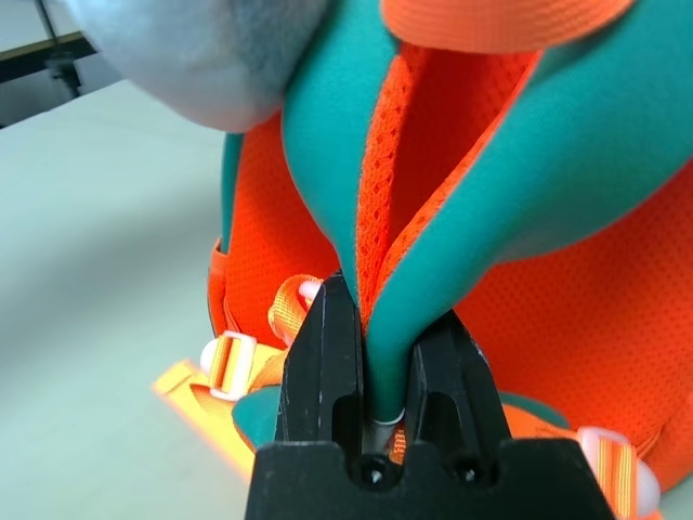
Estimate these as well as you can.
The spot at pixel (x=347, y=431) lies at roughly 81mm from the camera.
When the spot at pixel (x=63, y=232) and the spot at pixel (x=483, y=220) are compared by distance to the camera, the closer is the spot at pixel (x=483, y=220).
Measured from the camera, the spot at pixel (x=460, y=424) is 76mm away.
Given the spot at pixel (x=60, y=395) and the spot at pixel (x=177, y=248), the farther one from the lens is the spot at pixel (x=177, y=248).
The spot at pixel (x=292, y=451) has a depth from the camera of 66mm.
